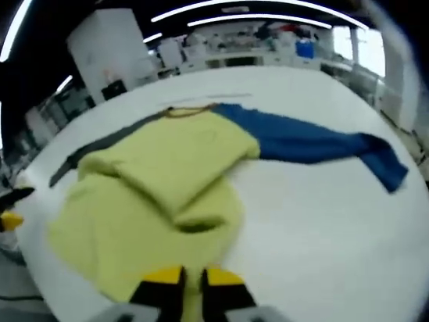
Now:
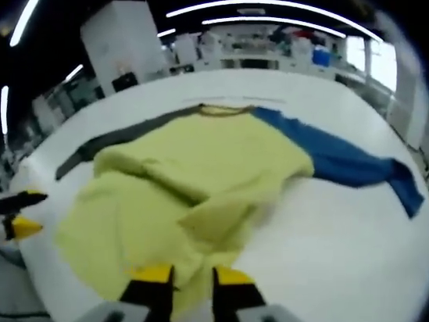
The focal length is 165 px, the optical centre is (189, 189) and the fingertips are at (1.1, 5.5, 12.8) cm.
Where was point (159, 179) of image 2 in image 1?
[123, 177]
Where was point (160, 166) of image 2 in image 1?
[125, 165]
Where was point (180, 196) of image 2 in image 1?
[141, 191]
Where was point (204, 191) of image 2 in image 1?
[157, 185]
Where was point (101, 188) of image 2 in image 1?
[83, 189]
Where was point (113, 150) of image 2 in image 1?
[93, 155]
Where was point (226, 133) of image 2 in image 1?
[184, 131]
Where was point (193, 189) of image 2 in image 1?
[148, 184]
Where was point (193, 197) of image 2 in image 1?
[149, 191]
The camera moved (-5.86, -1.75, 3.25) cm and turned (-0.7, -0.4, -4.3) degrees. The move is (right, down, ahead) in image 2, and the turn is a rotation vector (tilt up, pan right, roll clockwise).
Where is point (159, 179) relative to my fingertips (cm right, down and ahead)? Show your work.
In image 1: (123, 177)
Lens distortion: too large to triangulate
Depth by eye ~ 20.4 cm
Right of the camera = (x - centre x) * depth / focal length = (159 - 189) * 20.4 / 165 = -3.7 cm
Down from the camera = (y - centre y) * depth / focal length = (179 - 189) * 20.4 / 165 = -1.2 cm
Offset = (right, down, depth) - fingertips = (-3.7, -1.2, 20.4) - (1.1, 5.5, 12.8) = (-4.8, -6.7, 7.6) cm
Between the fingers? no
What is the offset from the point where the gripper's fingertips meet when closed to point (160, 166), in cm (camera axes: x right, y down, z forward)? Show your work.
In image 1: (125, 165)
Lens distortion: too large to triangulate
Depth by eye ~ 21.7 cm
Right of the camera ~ -3.8 cm
Down from the camera ~ -3.2 cm
Offset = (right, down, depth) - fingertips = (-3.8, -3.2, 21.7) - (1.1, 5.5, 12.8) = (-4.9, -8.7, 8.9) cm
Between the fingers? no
